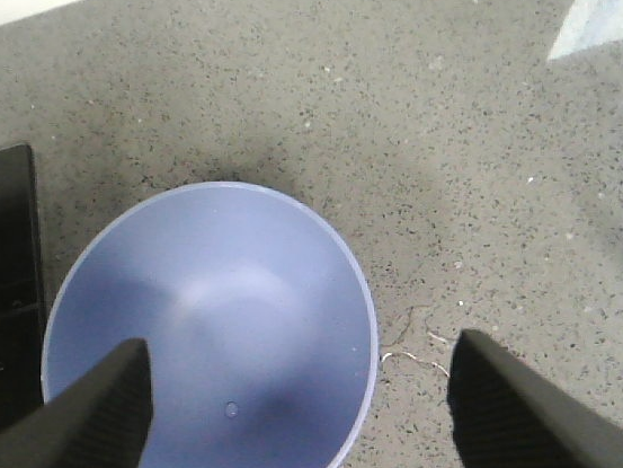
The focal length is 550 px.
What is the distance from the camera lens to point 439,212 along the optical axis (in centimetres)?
32.4

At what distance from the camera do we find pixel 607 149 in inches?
12.79

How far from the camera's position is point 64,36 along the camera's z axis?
1.318 feet

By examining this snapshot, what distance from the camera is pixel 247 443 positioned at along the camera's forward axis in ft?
0.919

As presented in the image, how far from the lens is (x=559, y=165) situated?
1.068 ft

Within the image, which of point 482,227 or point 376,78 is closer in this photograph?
point 482,227

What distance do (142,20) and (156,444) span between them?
290 mm

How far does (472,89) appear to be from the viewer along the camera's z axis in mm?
348

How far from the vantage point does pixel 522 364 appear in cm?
9.8

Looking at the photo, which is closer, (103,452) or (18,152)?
(103,452)

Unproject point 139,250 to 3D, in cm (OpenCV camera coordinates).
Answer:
(-8.8, 0.9, 28.0)

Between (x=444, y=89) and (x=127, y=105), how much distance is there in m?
0.212

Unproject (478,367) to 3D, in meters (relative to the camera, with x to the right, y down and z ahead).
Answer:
(0.031, 0.025, 0.103)

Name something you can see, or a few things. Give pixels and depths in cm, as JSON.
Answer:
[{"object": "light blue bowl", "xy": [212, 337], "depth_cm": 31.1}]

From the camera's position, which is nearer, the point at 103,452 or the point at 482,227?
the point at 103,452

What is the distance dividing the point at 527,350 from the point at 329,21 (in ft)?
0.803

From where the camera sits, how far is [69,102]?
0.383 m

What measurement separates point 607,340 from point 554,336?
0.086ft
